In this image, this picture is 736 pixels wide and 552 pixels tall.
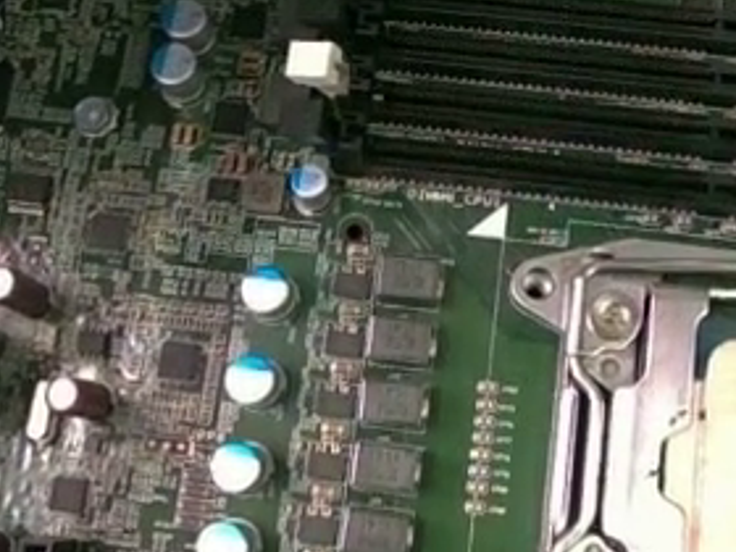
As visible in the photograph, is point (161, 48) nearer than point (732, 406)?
No

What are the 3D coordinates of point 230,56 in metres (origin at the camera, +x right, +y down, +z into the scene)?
(-0.025, -0.041, 0.193)

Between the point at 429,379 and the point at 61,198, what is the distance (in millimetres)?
74

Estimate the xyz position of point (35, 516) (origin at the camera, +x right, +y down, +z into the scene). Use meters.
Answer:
(-0.055, 0.040, 0.177)

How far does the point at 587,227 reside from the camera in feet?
0.590

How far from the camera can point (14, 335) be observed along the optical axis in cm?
18.4

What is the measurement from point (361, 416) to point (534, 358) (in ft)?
0.101

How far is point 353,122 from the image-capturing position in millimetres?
174

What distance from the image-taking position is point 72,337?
0.183m

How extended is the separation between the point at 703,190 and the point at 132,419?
0.346ft

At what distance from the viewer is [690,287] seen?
0.172 meters

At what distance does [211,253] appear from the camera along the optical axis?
184mm

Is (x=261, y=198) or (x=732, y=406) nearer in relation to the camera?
(x=732, y=406)

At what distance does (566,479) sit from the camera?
0.549 feet

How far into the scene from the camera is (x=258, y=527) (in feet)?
0.568

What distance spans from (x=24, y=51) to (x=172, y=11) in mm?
31

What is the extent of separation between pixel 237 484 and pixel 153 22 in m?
0.087

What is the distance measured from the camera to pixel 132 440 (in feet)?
0.585

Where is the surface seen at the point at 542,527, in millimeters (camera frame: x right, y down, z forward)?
(28, 40, 168)

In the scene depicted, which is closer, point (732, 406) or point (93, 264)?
point (732, 406)

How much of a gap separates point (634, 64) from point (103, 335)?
0.342ft
